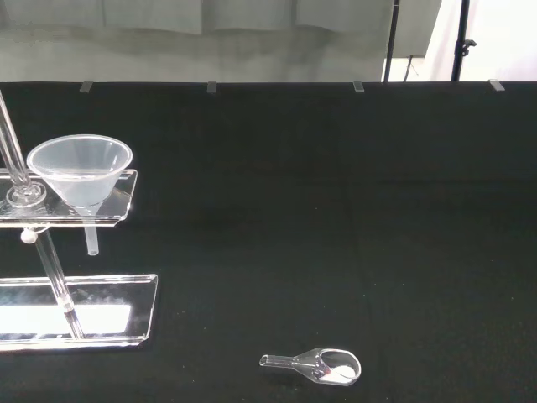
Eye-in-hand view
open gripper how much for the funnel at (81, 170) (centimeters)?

Approximately 7.5 centimeters.

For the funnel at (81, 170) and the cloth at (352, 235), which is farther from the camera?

The cloth.

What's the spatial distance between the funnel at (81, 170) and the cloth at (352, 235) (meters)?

Approximately 0.376 meters.

